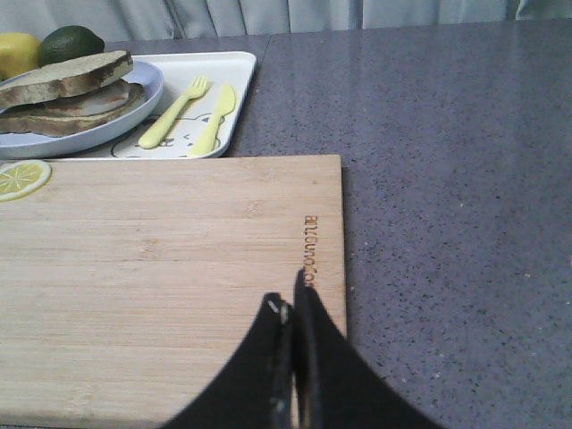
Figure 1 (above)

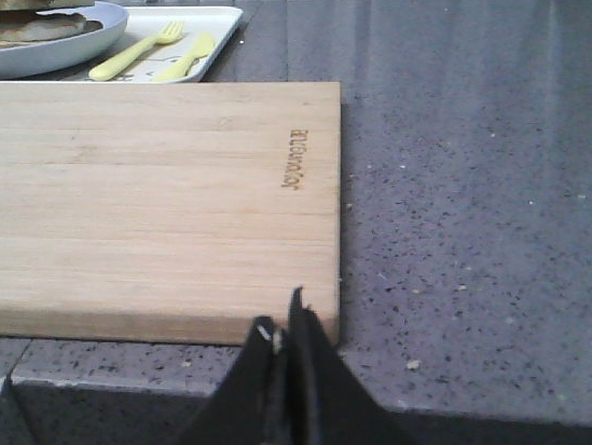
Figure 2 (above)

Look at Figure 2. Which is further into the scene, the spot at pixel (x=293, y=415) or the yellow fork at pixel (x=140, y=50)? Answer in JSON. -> {"value": "yellow fork at pixel (x=140, y=50)"}
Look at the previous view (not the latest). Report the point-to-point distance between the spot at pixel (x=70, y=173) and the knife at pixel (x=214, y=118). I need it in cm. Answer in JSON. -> {"value_cm": 16}
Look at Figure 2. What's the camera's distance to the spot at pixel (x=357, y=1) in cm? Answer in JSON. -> {"value_cm": 69}
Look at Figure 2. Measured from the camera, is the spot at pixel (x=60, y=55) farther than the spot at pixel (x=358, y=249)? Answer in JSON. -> {"value": true}
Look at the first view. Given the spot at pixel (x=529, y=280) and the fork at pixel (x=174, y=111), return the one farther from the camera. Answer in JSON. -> {"value": "fork at pixel (x=174, y=111)"}
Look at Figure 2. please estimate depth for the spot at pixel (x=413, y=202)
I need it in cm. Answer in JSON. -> {"value_cm": 28}
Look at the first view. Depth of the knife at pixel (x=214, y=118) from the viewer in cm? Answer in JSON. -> {"value_cm": 49}
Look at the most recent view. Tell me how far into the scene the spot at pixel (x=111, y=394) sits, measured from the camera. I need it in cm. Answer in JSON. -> {"value_cm": 18}
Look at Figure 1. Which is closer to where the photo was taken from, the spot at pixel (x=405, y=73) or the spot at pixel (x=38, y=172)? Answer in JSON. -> {"value": "spot at pixel (x=38, y=172)"}
